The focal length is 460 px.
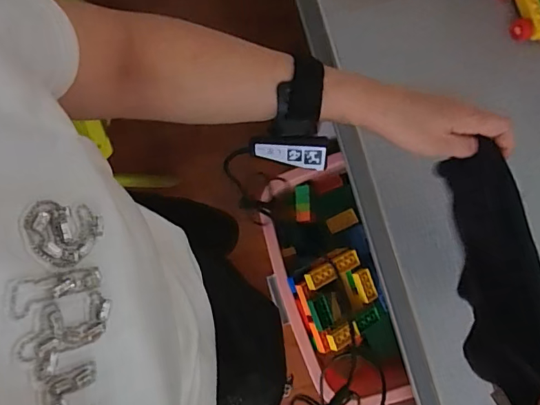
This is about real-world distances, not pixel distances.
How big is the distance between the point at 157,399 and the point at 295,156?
22.7cm

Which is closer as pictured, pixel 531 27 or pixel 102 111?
pixel 102 111

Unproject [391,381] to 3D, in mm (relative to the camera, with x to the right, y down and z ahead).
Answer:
(251, 370, 955)

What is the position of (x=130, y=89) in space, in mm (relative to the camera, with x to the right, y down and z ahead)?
(-104, -84, 339)

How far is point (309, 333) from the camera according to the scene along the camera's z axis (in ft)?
3.025

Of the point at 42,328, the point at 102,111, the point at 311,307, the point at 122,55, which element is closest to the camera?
the point at 42,328

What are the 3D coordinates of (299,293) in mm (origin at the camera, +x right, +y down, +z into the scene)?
(57, 177, 902)

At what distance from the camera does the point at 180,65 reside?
0.336 meters

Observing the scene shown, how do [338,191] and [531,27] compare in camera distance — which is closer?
[531,27]

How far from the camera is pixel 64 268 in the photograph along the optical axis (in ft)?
0.664

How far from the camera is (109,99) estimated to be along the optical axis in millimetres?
342

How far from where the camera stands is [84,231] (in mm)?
217

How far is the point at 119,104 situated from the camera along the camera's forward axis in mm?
348

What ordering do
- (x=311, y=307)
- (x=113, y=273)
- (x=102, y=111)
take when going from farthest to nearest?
(x=311, y=307) → (x=102, y=111) → (x=113, y=273)

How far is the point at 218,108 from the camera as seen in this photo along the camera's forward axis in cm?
36.6

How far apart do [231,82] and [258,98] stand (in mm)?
25

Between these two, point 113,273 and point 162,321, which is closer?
point 113,273

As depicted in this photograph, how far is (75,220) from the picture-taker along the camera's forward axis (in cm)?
21.3

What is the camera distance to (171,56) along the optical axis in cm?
33.0

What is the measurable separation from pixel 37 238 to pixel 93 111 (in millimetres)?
182

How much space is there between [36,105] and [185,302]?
17.7 cm

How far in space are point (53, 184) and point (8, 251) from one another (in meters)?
0.042
